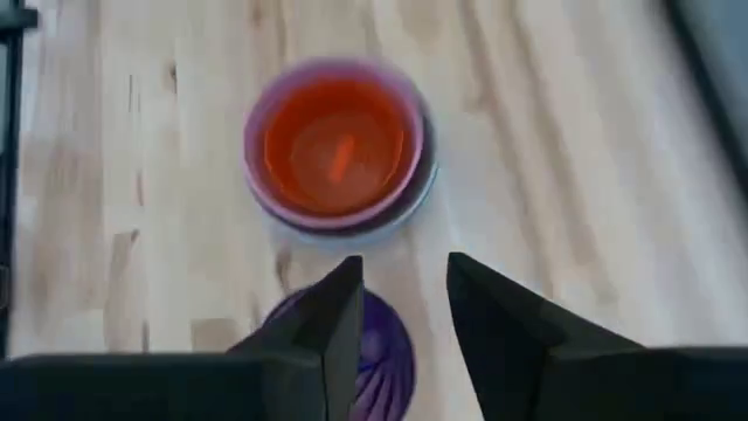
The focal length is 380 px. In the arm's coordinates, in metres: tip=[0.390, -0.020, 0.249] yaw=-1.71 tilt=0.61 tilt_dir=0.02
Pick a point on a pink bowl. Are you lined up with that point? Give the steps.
Pink bowl: pixel (359, 69)
Going straight down, the gripper lands at: (414, 295)
Error right in the picture ≈ -0.044 m
Error up in the picture ≈ 0.189 m
Picture right, in the arm's axes = (cos(yaw), sin(yaw)) = (cos(-1.71), sin(-1.71)) = (-0.139, -0.990)
Picture up, in the arm's axes = (-sin(yaw), cos(yaw)) = (0.990, -0.139)
Move = error right × picture right + error up × picture up = -0.044 × (-0.139, -0.990) + 0.189 × (0.990, -0.139) = (0.193, 0.017) m
New position = tip + move = (0.390, -0.020) + (0.193, 0.017) = (0.583, -0.003) m
Distance to move = √(0.193² + 0.017²) = 0.194 m
Lined up (within 0.02 m)? 0.194 ≥ 0.02, so no
